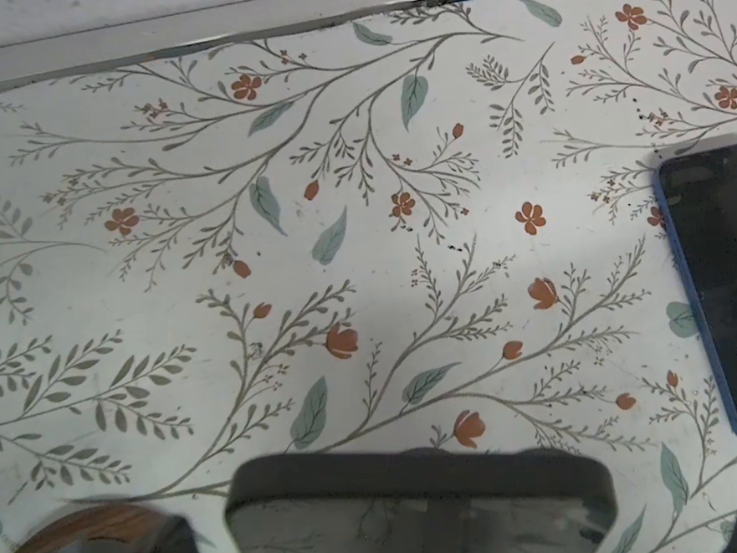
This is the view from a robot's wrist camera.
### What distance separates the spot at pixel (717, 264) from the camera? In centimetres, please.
27.1 cm.

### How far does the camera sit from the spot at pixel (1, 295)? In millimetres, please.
313 mm.

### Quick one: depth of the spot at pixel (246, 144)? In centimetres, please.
32.2 cm.

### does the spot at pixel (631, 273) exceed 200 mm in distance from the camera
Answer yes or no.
Yes.

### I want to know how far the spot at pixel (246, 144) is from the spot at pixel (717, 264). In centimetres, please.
26.2 cm.

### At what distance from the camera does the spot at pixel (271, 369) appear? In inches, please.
11.5 in.

